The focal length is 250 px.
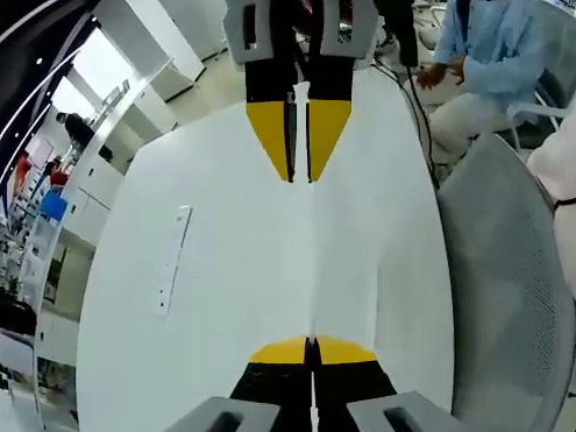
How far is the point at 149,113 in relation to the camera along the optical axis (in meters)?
2.47

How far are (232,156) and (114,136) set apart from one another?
3.03 m

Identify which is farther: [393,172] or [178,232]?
[178,232]

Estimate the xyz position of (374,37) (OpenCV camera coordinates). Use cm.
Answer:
(3.8, -8.4, 8.8)

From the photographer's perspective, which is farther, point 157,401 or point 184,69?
point 184,69

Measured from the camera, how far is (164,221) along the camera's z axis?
65.1 centimetres

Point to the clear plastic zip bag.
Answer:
(310, 263)

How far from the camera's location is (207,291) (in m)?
0.47

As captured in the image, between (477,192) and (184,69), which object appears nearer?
(477,192)

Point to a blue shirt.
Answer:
(493, 47)

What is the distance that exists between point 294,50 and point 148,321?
24.98 inches

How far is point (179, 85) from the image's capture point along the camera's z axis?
3.35m

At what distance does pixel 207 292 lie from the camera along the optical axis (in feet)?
1.55

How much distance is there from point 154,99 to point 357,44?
10.800 ft

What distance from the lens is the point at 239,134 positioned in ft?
2.30

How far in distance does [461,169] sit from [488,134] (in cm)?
7.8

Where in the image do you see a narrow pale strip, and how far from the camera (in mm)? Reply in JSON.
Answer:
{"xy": [172, 256], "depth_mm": 566}

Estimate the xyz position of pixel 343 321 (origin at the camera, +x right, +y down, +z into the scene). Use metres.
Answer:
(0.084, 0.162, 0.346)

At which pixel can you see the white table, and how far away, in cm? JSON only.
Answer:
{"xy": [220, 327], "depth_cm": 42.2}

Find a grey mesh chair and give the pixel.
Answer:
(512, 291)

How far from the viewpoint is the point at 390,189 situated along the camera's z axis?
421 millimetres

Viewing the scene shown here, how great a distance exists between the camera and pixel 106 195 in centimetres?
195.8
